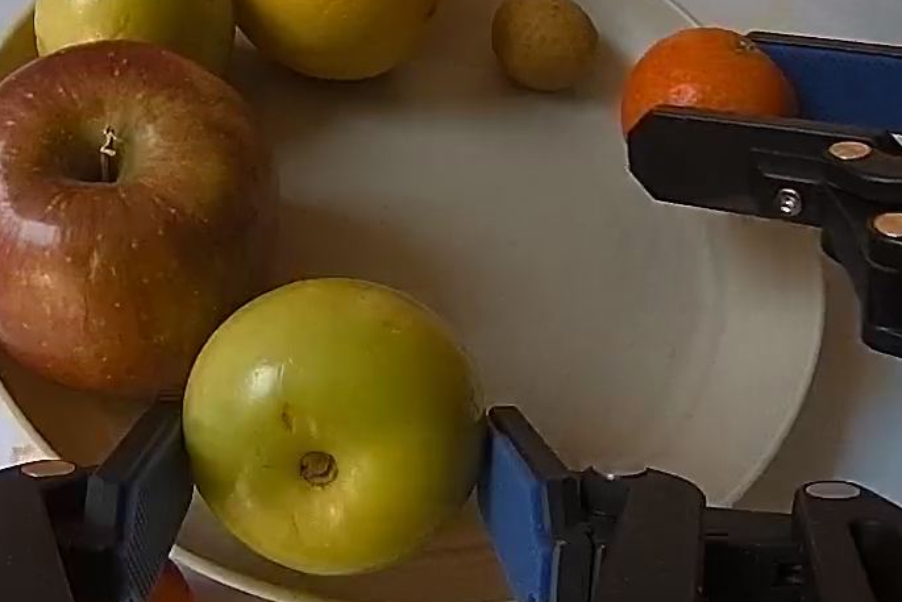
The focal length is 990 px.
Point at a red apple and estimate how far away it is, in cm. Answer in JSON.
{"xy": [107, 211], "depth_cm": 14.9}
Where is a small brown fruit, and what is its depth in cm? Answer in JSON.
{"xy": [544, 40], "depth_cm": 22.8}
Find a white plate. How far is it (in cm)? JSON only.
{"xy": [614, 343], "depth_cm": 19.8}
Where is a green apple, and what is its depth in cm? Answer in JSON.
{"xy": [331, 422], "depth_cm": 13.1}
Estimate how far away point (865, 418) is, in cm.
19.5
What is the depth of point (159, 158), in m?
0.154
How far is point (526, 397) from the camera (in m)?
0.189
